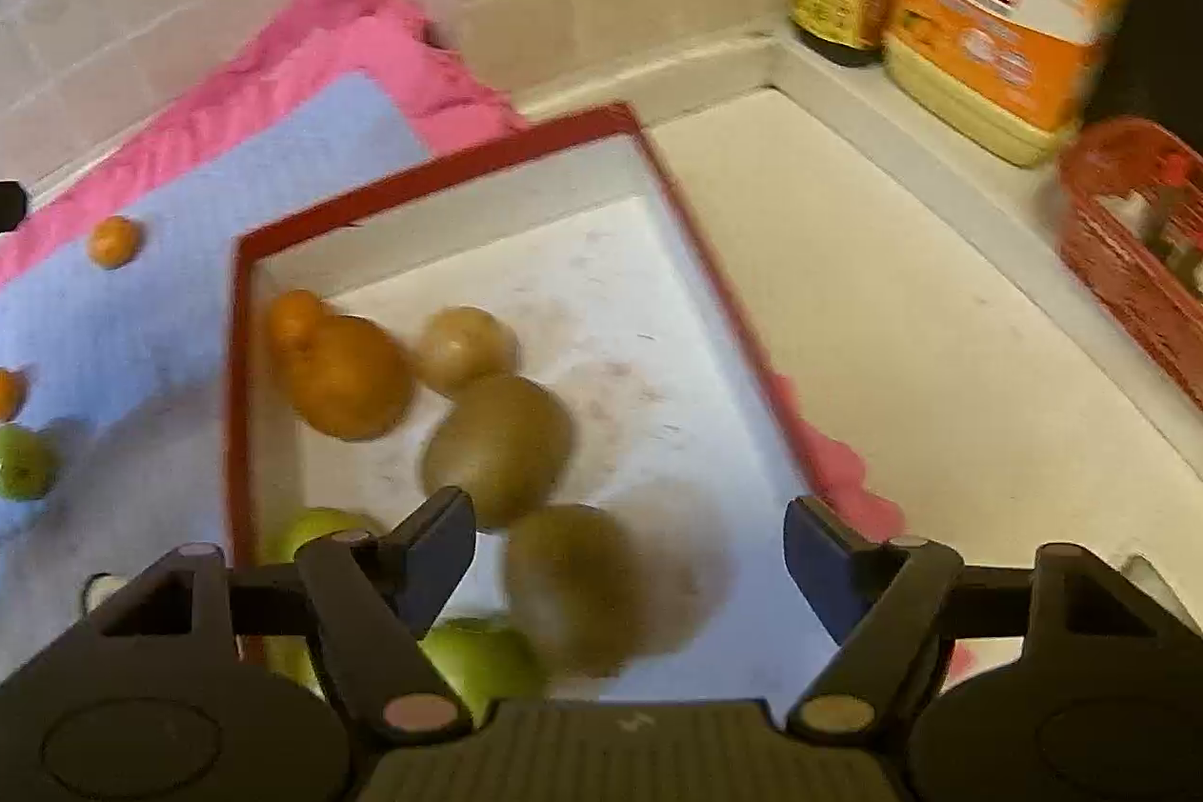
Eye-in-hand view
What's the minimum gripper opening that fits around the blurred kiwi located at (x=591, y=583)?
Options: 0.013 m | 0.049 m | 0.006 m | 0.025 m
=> 0.049 m
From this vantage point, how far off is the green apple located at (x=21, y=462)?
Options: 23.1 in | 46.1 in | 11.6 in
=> 11.6 in
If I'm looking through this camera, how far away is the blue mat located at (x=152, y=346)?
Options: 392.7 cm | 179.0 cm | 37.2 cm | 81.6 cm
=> 37.2 cm
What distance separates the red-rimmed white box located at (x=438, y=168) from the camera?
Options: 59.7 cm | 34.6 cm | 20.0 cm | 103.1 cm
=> 34.6 cm
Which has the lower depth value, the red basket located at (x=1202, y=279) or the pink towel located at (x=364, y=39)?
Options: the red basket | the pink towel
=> the red basket
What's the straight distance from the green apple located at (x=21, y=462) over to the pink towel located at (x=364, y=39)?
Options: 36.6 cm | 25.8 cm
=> 36.6 cm
